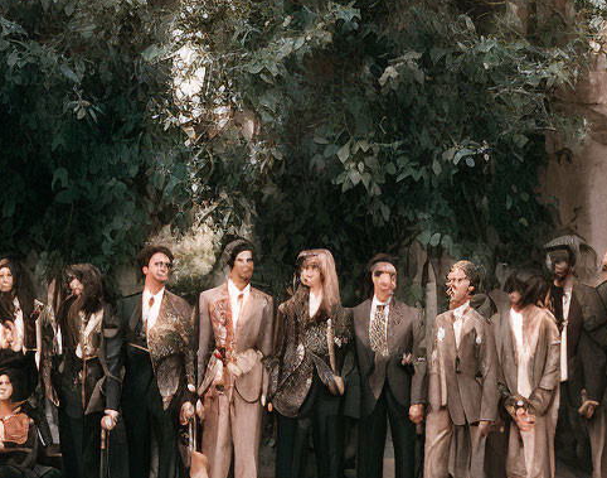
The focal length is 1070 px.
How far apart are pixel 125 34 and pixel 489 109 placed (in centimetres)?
320

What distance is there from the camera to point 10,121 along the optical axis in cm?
930

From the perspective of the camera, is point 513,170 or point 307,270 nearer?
point 307,270

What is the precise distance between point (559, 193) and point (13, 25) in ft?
19.5

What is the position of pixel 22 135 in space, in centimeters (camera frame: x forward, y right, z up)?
(923, -244, 90)

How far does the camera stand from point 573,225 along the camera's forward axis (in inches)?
446

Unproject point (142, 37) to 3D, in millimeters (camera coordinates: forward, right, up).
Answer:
(9361, -1395, 1746)

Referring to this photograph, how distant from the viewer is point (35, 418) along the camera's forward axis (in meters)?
7.63

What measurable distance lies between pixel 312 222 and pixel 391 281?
2.29 meters

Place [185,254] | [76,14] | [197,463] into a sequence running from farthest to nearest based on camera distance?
[185,254] > [76,14] > [197,463]

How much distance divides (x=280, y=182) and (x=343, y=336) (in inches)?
100

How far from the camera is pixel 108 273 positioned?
961 cm

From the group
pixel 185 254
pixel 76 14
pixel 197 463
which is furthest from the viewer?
pixel 185 254

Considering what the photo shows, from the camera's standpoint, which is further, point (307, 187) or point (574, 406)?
point (307, 187)

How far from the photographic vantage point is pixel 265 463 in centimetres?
1010

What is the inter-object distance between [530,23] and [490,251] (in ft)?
7.41

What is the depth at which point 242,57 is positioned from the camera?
8854 mm

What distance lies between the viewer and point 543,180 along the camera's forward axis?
1137 centimetres

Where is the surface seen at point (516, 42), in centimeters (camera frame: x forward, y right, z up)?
(962, 183, 169)

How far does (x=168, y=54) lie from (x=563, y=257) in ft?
11.9

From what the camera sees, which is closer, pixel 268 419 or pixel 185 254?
pixel 268 419

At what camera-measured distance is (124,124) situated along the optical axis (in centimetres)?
943

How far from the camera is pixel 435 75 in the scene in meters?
9.46
